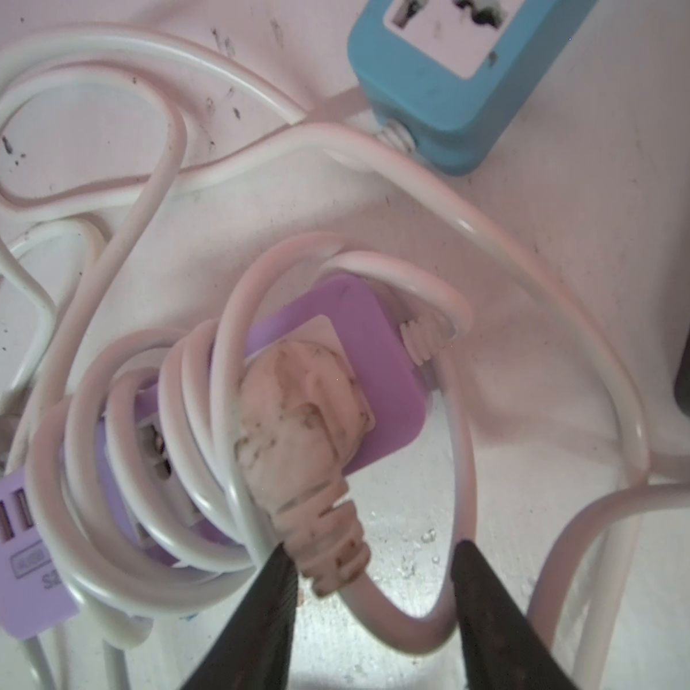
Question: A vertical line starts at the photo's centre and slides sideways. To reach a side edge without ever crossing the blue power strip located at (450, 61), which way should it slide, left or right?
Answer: left

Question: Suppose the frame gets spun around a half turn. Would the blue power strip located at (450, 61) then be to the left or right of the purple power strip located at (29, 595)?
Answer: left

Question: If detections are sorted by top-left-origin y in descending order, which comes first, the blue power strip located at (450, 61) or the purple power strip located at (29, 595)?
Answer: the purple power strip

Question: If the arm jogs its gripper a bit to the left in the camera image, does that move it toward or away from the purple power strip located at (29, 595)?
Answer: toward

